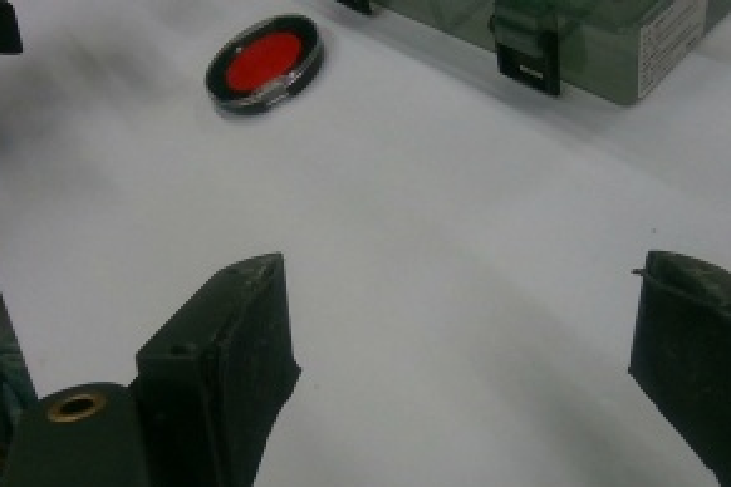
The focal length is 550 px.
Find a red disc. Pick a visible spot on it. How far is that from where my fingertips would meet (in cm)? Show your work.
Where the fingertips would meet: pixel (466, 343), depth ~ 11.2 cm
Red disc: pixel (262, 61), depth ~ 25.9 cm
Ahead = object depth - fingertip depth = 25.9 - 11.2 = 14.7 cm
Right of the fingertips ~ -8.5 cm
Down from the fingertips ~ -12.4 cm
Distance = sqrt(ahead**2 + right**2 + down**2) = sqrt(14.7**2 + (-8.5)**2 + (-12.4)**2) = 21.0 cm
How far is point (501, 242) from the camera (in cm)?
17.5
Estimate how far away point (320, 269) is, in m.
0.193
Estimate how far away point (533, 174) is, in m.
0.184
